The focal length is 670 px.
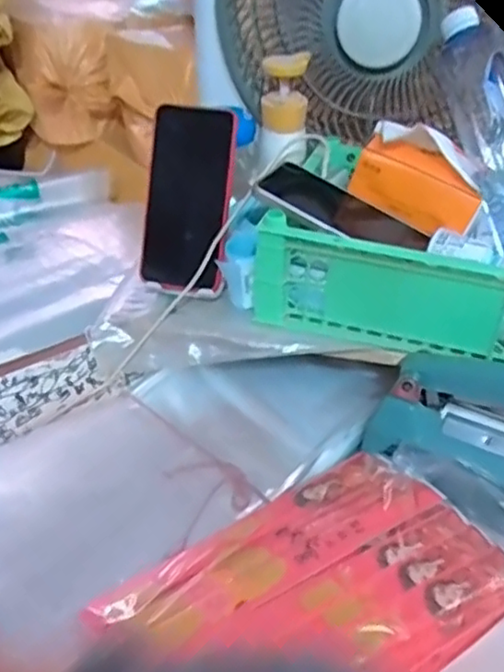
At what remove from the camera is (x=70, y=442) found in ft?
1.958

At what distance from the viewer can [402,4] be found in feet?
2.067

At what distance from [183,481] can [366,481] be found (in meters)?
0.154

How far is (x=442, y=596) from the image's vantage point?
0.468 metres

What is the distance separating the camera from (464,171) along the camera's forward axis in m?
0.612

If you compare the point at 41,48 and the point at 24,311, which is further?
the point at 41,48

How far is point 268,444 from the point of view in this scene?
0.630 metres

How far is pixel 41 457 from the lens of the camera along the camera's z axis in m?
0.582

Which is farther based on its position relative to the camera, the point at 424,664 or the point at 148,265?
the point at 148,265

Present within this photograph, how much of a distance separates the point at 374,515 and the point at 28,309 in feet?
2.024

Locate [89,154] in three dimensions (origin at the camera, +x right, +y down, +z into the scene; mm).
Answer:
(-364, -408, 1537)

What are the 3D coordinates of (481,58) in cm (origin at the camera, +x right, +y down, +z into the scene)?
(20.8, -25.1, 61.1)

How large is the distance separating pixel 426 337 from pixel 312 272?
0.116 meters

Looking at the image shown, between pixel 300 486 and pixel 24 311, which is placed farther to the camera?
pixel 24 311

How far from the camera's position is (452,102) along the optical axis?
24.64 inches

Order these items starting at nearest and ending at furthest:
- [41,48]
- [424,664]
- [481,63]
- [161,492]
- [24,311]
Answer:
1. [424,664]
2. [161,492]
3. [481,63]
4. [24,311]
5. [41,48]

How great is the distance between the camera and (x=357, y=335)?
611 mm

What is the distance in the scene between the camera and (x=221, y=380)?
2.219ft

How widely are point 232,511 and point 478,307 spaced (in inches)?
10.56

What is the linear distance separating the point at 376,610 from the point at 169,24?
142.7 cm

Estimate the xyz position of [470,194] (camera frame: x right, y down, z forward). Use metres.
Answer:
(0.201, -0.130, 0.614)

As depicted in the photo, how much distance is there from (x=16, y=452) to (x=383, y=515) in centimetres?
32.3

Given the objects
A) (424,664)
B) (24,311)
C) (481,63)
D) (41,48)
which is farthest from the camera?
(41,48)
